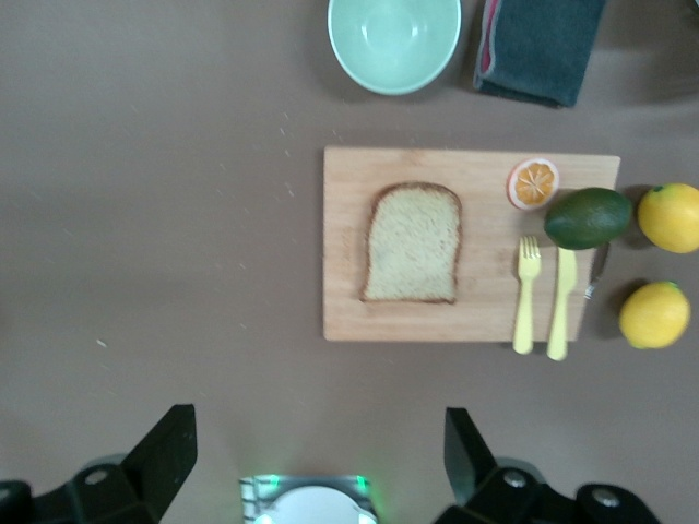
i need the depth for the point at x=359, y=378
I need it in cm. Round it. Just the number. 58
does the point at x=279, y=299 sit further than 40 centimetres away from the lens yes
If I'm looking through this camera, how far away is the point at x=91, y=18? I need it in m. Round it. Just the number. 0.42
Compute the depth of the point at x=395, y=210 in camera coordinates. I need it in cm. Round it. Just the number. 47
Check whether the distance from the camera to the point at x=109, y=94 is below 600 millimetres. yes
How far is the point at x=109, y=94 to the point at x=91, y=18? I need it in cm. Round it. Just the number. 7
